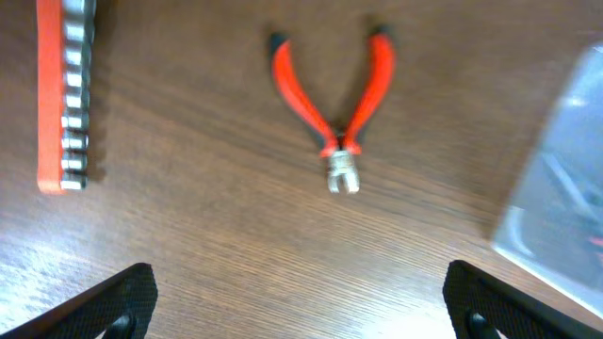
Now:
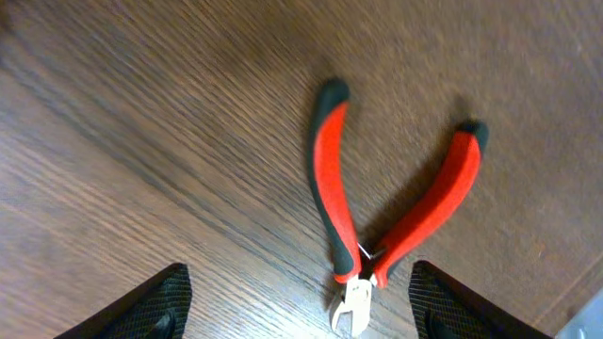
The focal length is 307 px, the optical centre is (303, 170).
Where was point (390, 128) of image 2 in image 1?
[326, 51]
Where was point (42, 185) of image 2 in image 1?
[143, 145]
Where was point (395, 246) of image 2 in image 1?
[353, 122]
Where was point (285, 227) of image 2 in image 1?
[281, 134]
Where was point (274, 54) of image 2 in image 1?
[239, 33]
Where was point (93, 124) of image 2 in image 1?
[158, 104]
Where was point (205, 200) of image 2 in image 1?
[228, 130]
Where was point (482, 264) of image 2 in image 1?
[436, 125]
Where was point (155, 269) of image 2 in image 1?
[213, 180]
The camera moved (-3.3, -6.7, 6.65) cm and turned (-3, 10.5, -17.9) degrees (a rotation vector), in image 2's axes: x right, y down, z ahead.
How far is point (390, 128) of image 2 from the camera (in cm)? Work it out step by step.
Match in image 1: (326, 51)
Lens distortion: small
With the camera's turn undone = (326, 51) rotated by (3, -10.5, 17.9) degrees = (309, 38)
Parallax in y = 38 − 128 = -90 px
Pixels from centre = 38 − 170 = -132 px
Depth = (focal length × move down − pixels from centre × move ahead) ÷ parallax = (307 × (-6.7) − (-132) × 6.65) ÷ (-90) = (-2056.9 − (-877.8)) ÷ (-90) = -1179.1 ÷ (-90) = 13.1 cm
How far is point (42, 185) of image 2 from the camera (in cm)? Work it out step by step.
Match in image 1: (143, 145)
Lens distortion: small
With the camera's turn undone = (143, 145) rotated by (3, -10.5, 17.9) degrees = (83, 61)
Parallax in y = 61 − 185 = -124 px
Pixels from centre = 61 − 170 = -109 px
Depth = (focal length × move down − pixels from centre × move ahead) ÷ parallax = (307 × (-6.7) − (-109) × 6.65) ÷ (-124) = (-2056.9 − (-724.85)) ÷ (-124) = -1332.05 ÷ (-124) = 10.7 cm
